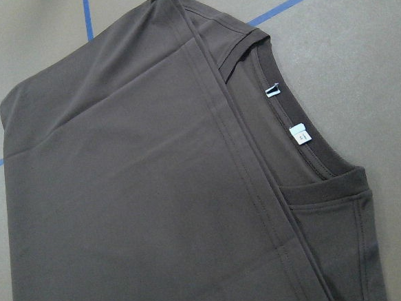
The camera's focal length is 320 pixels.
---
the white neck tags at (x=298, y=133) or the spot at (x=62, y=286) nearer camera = the white neck tags at (x=298, y=133)
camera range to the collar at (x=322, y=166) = 26.9 centimeters
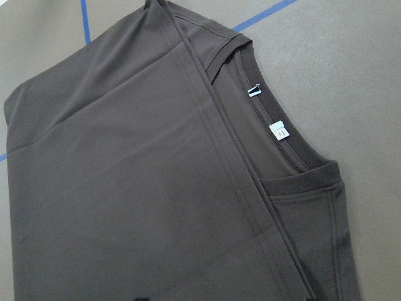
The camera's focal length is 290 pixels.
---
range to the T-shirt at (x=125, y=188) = 33.6 centimeters
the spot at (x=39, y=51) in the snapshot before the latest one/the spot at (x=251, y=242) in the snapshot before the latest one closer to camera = the spot at (x=251, y=242) in the snapshot before the latest one
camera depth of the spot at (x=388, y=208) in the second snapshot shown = 23.0 centimeters
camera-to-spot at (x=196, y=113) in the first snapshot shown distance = 34.4 centimeters
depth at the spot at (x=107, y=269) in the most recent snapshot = 30.9 centimeters
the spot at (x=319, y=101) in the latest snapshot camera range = 28.2 centimeters
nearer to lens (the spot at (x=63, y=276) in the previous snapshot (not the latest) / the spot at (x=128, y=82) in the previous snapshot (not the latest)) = the spot at (x=63, y=276) in the previous snapshot (not the latest)
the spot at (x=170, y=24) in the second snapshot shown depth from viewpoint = 39.8 centimeters
